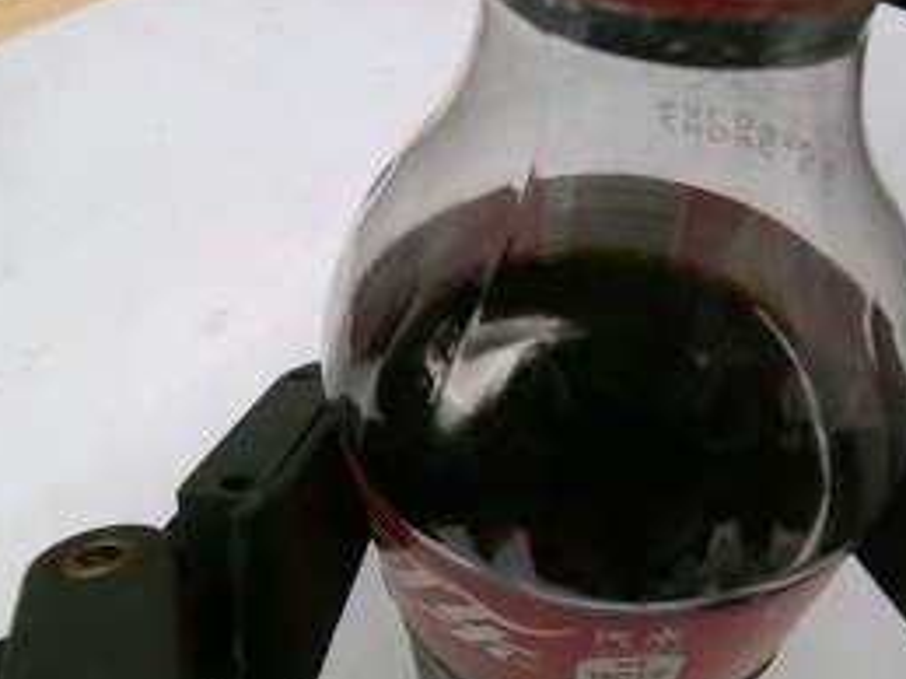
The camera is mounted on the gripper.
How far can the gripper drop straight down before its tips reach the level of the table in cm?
10.7 centimeters
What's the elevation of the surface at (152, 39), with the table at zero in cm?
0.0 centimeters
